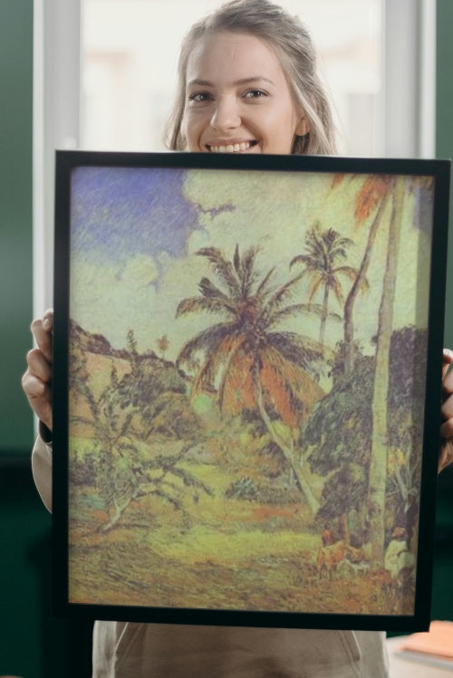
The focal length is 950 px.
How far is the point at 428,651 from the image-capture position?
1947 millimetres

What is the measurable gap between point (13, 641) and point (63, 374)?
193 cm

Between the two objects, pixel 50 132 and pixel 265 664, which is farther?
pixel 50 132

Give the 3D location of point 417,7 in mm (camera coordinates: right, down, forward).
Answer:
(540, -939, 2666)

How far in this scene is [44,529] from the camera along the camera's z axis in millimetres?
2650

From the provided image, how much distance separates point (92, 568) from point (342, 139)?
677 millimetres

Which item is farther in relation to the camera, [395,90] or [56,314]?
[395,90]

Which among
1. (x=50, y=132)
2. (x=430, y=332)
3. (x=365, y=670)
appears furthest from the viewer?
(x=50, y=132)

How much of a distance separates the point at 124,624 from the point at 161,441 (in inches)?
11.1

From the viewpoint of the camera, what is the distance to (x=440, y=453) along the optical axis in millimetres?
999

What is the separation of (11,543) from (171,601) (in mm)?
1783

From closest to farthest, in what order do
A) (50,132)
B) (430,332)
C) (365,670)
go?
(430,332), (365,670), (50,132)

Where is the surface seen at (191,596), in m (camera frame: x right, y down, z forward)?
(-0.04, 0.26, 0.96)

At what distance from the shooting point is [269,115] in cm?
117

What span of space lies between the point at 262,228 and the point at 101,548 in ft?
1.19

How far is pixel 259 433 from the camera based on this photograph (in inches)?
37.4

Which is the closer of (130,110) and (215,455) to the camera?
(215,455)

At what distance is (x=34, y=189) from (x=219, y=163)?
1.82 metres

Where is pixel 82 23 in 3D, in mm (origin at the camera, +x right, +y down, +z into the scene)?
(-405, -893, 2686)

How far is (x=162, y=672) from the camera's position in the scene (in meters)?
1.08

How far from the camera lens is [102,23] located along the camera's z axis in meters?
2.73

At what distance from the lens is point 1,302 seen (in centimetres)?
265

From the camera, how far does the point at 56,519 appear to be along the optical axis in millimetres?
973
